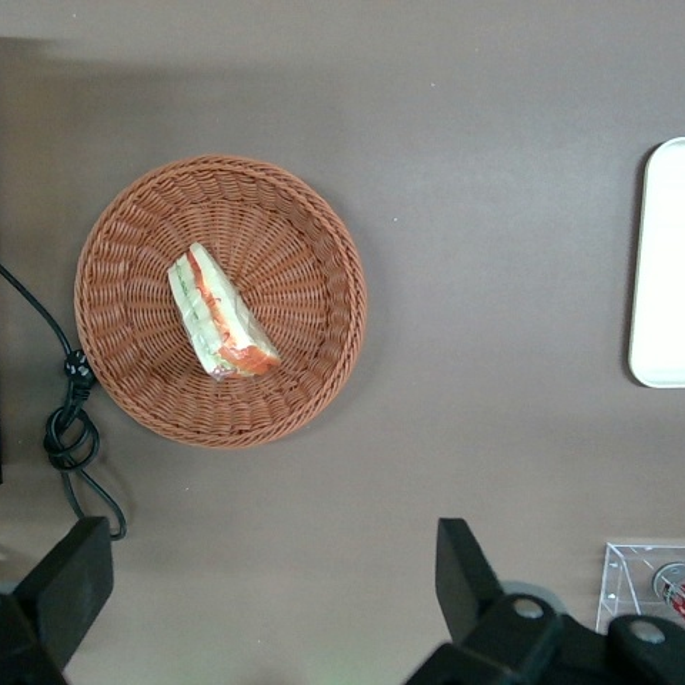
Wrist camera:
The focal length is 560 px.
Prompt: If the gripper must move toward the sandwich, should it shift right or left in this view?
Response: Left

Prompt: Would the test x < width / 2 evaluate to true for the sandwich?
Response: Yes

